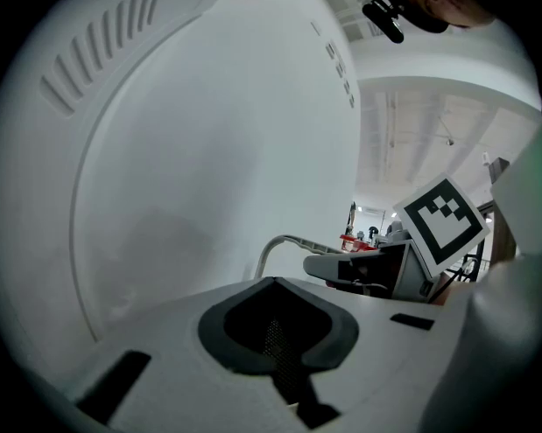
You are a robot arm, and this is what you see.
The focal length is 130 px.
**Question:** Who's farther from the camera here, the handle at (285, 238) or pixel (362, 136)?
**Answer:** pixel (362, 136)

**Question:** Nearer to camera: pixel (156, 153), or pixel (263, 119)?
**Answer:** pixel (156, 153)

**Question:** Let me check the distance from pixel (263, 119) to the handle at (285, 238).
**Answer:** about 22.3 centimeters

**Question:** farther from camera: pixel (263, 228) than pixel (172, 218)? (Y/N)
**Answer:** Y

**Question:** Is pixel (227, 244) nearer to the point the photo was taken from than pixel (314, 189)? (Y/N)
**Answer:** Y

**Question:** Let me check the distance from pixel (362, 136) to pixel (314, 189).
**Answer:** about 393.9 centimeters

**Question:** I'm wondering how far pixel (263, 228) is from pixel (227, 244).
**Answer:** about 8.5 centimeters

